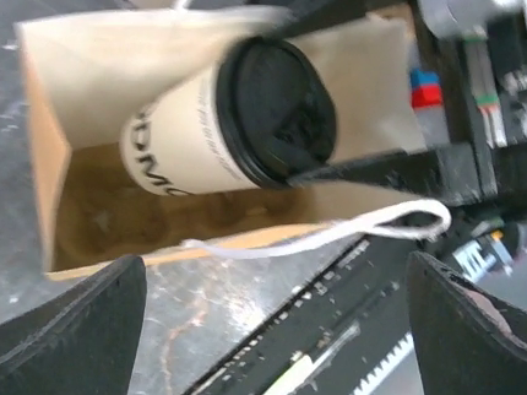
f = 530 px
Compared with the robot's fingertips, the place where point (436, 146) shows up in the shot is higher.
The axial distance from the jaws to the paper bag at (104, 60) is 0.16 m.
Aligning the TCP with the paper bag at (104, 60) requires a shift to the left.
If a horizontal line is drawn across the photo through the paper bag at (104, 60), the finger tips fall below it.
